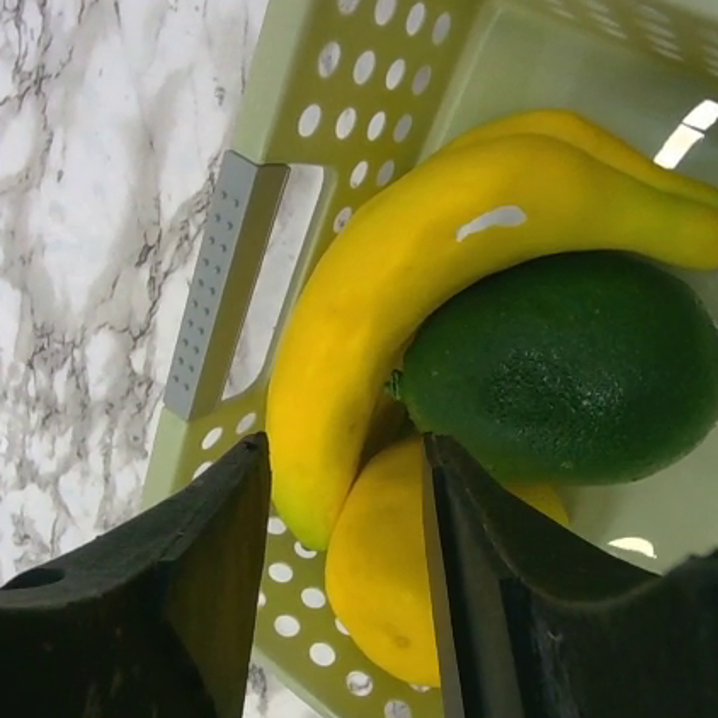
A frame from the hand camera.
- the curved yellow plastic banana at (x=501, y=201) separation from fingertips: 6.6cm
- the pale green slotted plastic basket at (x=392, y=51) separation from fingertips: 10.6cm
